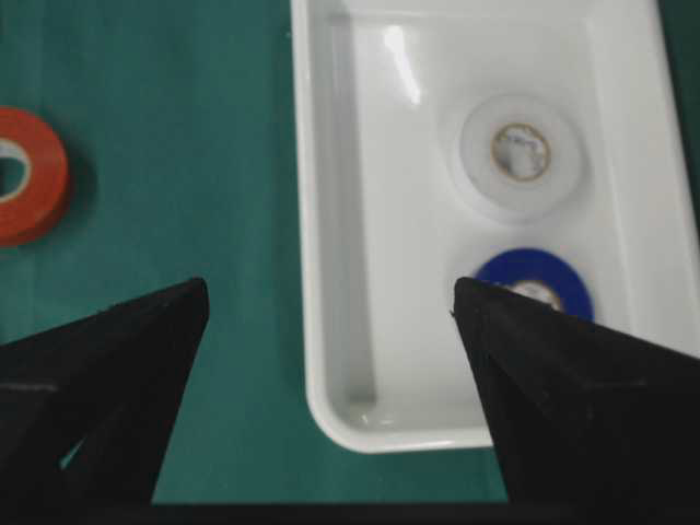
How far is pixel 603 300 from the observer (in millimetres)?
420

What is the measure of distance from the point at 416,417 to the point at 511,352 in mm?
270

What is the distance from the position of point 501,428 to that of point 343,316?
0.884ft

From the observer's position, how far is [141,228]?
39.5 centimetres

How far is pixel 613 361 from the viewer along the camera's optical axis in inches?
3.83

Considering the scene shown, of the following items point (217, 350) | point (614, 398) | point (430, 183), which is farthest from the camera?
point (430, 183)

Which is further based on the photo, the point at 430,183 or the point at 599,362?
the point at 430,183

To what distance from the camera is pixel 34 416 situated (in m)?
0.08

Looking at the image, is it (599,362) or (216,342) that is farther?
(216,342)

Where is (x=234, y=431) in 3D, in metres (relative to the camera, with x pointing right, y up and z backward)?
(-0.059, -0.084, -0.377)

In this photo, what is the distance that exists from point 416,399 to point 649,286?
0.15 metres

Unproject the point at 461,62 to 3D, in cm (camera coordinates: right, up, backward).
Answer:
(7.2, 13.1, -44.2)

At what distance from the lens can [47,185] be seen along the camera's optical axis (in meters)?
0.38

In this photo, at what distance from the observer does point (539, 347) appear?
4.15 inches

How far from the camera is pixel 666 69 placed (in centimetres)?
42.1

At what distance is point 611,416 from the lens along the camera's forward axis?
0.272 ft

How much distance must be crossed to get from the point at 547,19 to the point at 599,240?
14.8 cm

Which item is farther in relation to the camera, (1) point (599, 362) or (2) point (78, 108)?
(2) point (78, 108)

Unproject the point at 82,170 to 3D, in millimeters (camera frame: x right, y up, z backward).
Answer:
(-147, 58, -397)

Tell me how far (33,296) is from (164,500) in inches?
5.05

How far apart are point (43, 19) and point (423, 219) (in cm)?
25.1

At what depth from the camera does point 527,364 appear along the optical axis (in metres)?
0.11

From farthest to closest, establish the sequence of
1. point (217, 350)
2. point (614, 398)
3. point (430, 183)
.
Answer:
point (430, 183) → point (217, 350) → point (614, 398)
